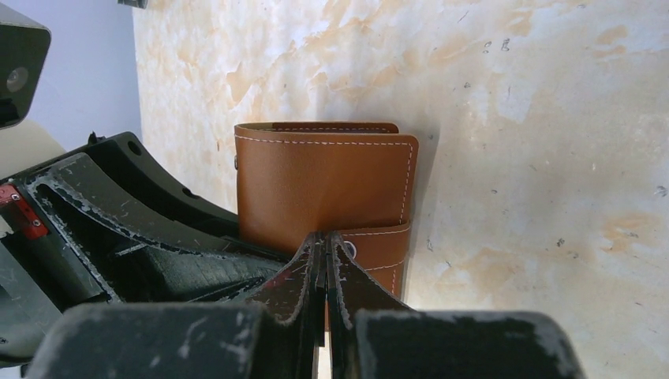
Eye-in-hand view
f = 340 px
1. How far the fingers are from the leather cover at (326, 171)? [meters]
About 0.030 meters
